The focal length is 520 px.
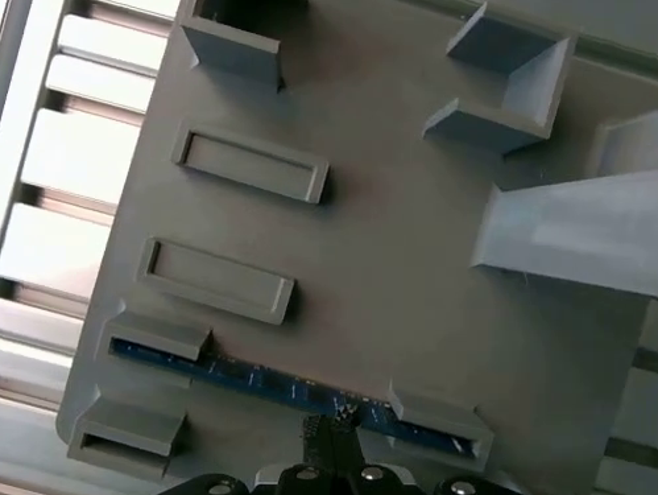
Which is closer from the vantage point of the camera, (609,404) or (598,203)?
(598,203)

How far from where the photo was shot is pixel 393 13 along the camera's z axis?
0.679ft

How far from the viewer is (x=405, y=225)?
0.211 m

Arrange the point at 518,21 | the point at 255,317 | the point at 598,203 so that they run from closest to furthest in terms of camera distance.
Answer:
1. the point at 598,203
2. the point at 518,21
3. the point at 255,317

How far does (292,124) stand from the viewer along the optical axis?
0.205 meters

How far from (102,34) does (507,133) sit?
0.162 metres

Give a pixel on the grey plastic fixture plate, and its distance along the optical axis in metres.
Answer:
(404,264), 0.211 metres

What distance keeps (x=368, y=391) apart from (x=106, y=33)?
180 millimetres

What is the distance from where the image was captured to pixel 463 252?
21.3cm

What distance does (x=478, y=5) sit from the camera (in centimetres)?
21.5

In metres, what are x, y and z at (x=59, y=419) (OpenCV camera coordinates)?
(-0.108, 0.069, 0.204)

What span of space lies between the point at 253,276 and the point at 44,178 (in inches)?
3.77

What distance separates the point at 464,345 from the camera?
0.215 m

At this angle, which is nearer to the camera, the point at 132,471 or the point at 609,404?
the point at 132,471

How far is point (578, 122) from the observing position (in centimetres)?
21.6

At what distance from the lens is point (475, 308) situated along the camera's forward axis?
0.705ft

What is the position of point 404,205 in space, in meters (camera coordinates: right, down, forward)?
(0.030, -0.017, 0.210)

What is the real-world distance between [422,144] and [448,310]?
67mm
